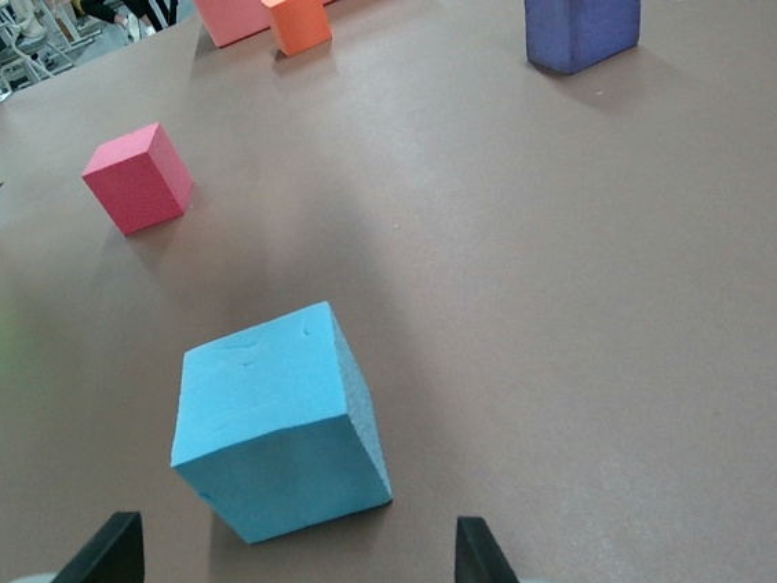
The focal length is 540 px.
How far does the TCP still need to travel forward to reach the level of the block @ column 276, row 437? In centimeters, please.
About 1.4 cm, forward only.
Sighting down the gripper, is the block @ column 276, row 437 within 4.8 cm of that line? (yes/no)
Yes
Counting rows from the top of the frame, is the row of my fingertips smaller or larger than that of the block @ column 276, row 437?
The row number is larger for the fingertips.
